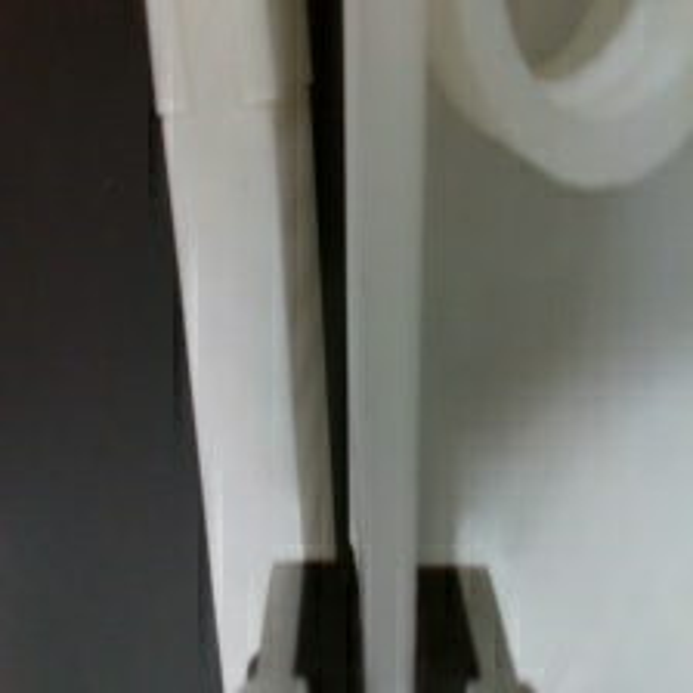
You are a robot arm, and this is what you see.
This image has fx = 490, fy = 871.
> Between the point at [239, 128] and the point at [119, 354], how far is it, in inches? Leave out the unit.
2.5
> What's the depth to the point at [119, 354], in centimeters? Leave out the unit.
12.8
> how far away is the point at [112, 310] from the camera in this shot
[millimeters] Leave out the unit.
126
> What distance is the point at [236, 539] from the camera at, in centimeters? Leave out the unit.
10.2
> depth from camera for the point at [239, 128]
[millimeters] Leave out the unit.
86
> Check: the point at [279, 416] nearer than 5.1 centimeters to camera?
no
